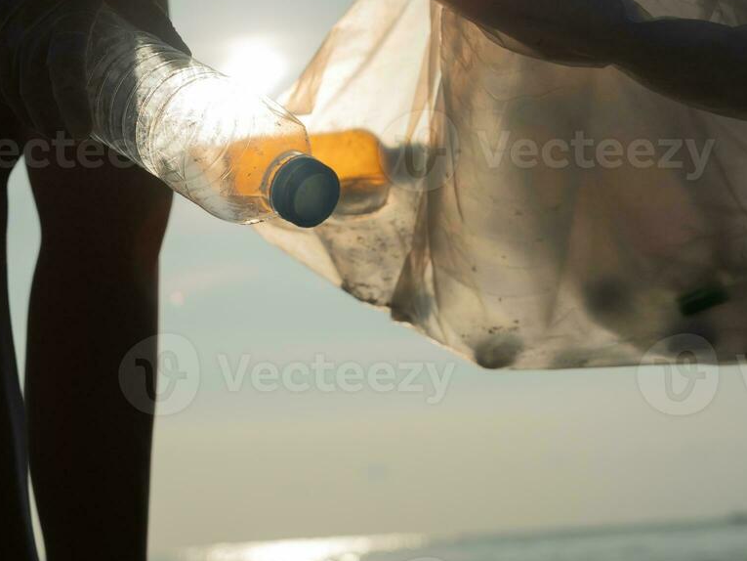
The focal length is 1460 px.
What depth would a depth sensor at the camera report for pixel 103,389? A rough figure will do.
43 in
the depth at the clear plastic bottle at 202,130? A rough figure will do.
30 in
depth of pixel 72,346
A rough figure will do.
44 in
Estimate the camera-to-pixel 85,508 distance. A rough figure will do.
42 in
